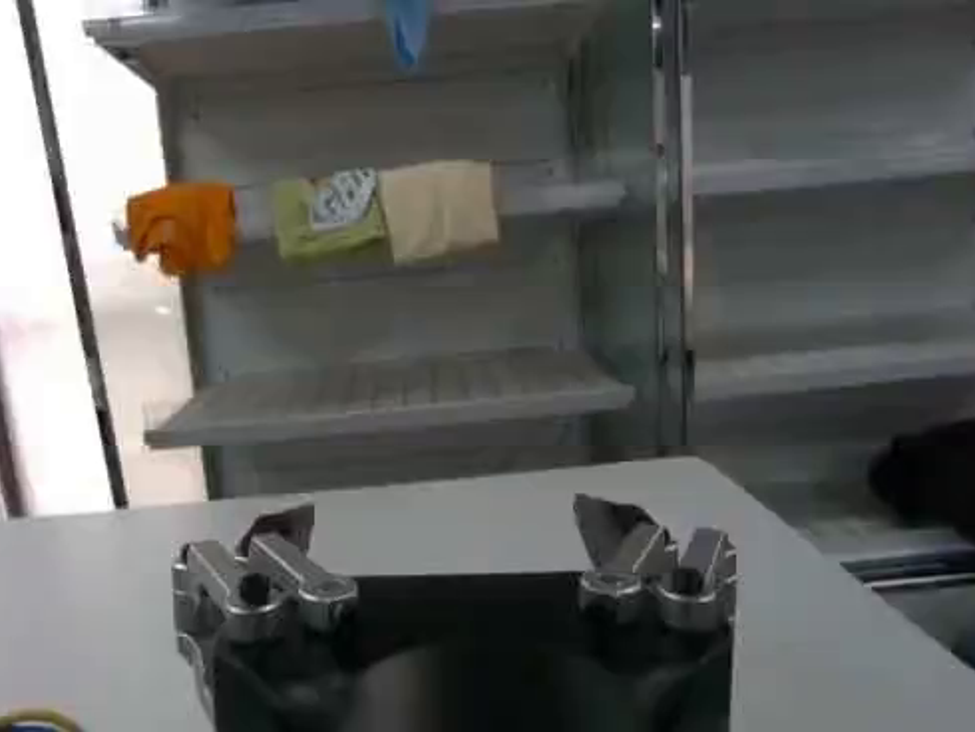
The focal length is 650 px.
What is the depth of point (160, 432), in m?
1.179
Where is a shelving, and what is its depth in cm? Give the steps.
Pixel: (526, 382)
Edge pixels: (174, 415), (608, 376)
Span in pixels = sqrt((608 - 174)^2 + (415 - 376)^2) = 436 px
Actual span ≈ 85.3 cm
Depth = focal length * actual span / span in pixels = 650 * 85.3 / 436 = 127.2 cm
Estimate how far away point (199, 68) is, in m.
1.288
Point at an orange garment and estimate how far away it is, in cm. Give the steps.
Pixel: (180, 217)
Edge pixels: (130, 229), (235, 229)
Span in pixels = 235 - 130 = 105 px
Actual span ≈ 18.2 cm
Depth = focal length * actual span / span in pixels = 650 * 18.2 / 105 = 112.7 cm
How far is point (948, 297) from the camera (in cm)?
160.2
